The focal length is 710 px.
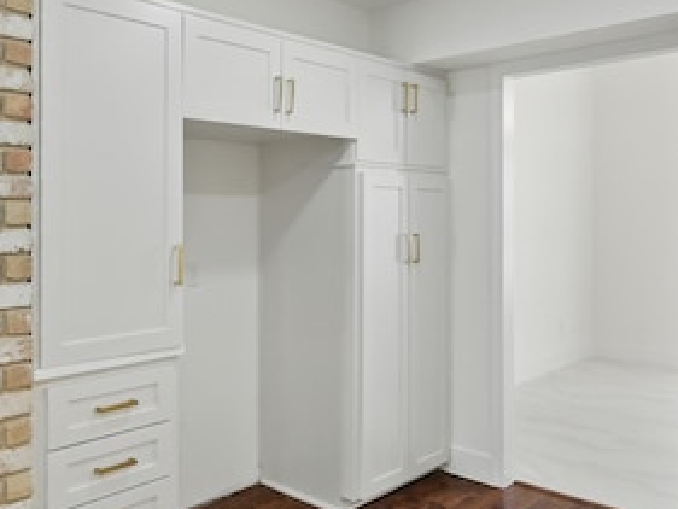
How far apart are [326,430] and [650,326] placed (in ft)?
13.6

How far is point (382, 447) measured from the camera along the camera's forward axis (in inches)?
141

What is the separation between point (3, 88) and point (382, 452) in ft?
8.03

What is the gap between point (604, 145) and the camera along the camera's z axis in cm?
684

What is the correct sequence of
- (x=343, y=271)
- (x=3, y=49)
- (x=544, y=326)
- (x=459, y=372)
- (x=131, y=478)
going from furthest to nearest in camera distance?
(x=544, y=326), (x=459, y=372), (x=343, y=271), (x=131, y=478), (x=3, y=49)

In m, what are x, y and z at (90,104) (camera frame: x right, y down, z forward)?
(-0.82, -0.49, 2.23)

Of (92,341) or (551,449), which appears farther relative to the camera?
(551,449)

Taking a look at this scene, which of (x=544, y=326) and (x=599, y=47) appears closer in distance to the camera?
(x=599, y=47)

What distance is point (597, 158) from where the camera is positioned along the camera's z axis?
688 cm

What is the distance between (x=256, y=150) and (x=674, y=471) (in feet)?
9.18

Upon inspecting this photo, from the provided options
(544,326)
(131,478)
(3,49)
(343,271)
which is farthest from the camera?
(544,326)

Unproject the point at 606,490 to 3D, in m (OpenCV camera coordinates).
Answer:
(1.31, 1.17, 3.87)

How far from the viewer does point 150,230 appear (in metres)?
2.45

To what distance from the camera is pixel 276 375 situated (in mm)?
3698

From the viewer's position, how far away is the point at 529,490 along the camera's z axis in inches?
152

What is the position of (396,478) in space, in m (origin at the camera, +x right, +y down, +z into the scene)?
(0.26, 1.11, 3.69)

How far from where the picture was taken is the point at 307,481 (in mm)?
3593

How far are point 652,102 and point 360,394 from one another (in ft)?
14.8

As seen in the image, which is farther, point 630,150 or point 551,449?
point 630,150

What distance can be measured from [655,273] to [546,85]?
191cm

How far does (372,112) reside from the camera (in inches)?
135

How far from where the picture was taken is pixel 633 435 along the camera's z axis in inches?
187

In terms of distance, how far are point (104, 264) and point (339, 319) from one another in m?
1.37
